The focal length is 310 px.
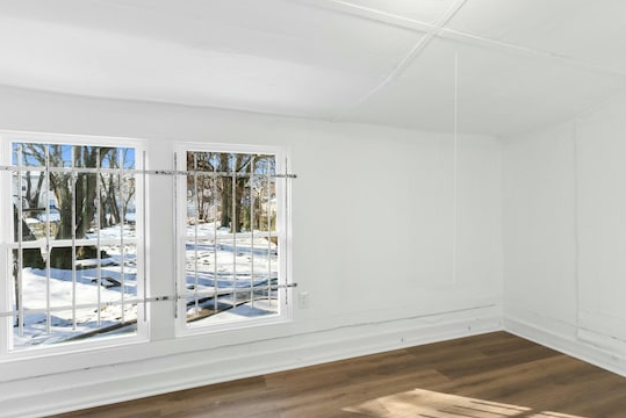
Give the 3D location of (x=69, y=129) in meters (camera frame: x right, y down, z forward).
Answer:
(-1.59, -0.52, 2.01)

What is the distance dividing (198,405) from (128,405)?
46 centimetres

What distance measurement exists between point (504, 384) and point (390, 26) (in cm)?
255

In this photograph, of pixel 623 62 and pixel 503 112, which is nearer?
pixel 623 62

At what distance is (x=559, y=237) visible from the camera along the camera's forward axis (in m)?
2.93

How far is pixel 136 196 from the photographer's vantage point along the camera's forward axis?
2.24 meters

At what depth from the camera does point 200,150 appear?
238cm

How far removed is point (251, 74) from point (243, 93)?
246 mm

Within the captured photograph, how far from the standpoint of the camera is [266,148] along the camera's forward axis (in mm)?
2521

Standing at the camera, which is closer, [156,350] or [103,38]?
[103,38]

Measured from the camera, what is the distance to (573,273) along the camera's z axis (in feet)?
9.27

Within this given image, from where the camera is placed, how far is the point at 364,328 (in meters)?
2.82

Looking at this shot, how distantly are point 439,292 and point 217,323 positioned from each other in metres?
2.14

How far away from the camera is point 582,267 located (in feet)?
9.02

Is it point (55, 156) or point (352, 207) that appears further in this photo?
point (352, 207)

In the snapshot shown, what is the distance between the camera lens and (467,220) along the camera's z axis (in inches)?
129

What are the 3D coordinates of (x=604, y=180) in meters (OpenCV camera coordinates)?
(2.43, -0.24, 2.57)

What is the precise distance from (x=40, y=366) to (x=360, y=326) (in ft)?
7.56

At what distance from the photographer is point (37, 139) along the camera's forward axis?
2012 mm

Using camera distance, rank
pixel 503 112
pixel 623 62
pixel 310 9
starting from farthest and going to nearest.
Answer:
pixel 503 112
pixel 623 62
pixel 310 9

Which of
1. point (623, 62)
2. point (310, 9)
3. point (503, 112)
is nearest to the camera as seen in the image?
point (310, 9)

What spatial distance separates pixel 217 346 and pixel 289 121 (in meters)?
1.86

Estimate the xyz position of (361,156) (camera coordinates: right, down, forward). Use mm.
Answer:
(447, -488, 2831)
